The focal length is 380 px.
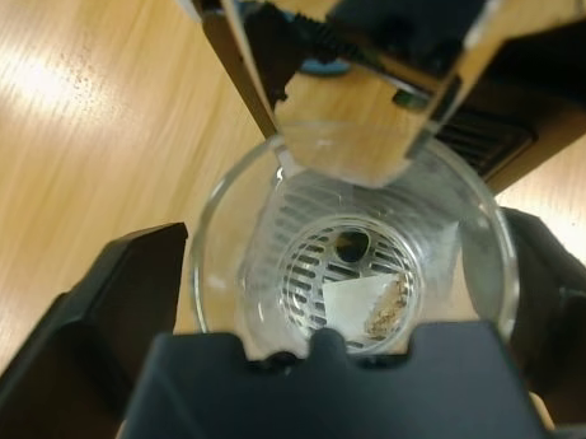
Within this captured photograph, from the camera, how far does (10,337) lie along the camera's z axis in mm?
202

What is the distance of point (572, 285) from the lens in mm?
71

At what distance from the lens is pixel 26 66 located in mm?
242

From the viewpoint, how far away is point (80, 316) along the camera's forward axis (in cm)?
7.5

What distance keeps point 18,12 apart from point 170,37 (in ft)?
0.34

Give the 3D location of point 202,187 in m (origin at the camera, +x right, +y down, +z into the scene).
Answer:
(-0.048, -0.017, 0.209)

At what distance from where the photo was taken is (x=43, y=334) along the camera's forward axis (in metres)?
0.07

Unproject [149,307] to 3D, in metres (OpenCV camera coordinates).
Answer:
(-0.036, 0.022, 0.098)

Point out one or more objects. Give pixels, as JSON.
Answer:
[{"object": "empty glass", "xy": [352, 262]}]

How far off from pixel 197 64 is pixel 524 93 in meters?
0.20

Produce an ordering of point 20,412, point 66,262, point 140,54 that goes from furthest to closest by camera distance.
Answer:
point 140,54
point 66,262
point 20,412

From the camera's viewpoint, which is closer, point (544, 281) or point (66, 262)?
point (544, 281)

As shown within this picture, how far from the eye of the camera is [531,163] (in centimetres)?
9.4

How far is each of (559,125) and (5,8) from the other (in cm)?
31.5

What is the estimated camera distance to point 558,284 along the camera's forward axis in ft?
0.24

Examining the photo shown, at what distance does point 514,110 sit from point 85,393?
0.340 ft

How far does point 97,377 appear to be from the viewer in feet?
0.26

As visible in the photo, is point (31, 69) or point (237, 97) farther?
point (31, 69)
